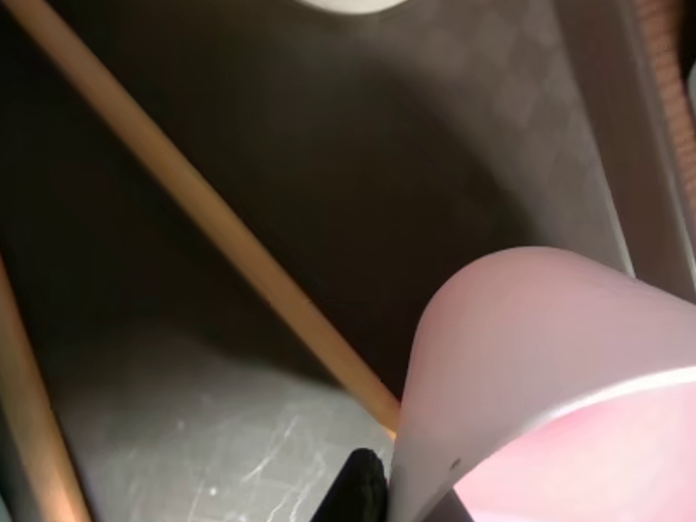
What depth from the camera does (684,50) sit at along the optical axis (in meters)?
0.17

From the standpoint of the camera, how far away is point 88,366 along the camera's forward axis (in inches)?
5.00

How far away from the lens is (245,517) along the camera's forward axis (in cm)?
13.9

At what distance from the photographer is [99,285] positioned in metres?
0.13

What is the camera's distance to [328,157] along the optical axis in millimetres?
141

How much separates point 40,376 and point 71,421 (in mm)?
12

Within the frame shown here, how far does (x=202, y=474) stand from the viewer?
13.5cm

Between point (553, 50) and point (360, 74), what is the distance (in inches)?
2.35

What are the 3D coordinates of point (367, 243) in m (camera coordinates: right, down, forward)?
(0.005, -0.004, 0.145)

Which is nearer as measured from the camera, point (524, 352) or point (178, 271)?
point (524, 352)

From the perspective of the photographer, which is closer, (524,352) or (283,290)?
(524,352)

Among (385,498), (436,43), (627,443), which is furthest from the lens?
(436,43)

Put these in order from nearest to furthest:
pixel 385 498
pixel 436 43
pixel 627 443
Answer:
pixel 385 498 → pixel 627 443 → pixel 436 43

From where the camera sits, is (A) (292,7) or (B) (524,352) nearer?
(B) (524,352)

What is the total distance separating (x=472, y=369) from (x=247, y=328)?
66 millimetres

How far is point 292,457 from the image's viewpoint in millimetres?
142

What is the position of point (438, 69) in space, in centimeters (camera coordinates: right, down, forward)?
(2.4, -5.1, 14.8)

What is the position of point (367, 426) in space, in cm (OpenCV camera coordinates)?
(0.5, 4.4, 14.7)

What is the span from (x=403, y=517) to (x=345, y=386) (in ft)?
0.26

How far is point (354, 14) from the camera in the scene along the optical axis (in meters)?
0.14

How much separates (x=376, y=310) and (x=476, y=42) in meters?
0.08

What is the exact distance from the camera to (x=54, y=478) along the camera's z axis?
0.12m

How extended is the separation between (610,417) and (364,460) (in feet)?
0.24
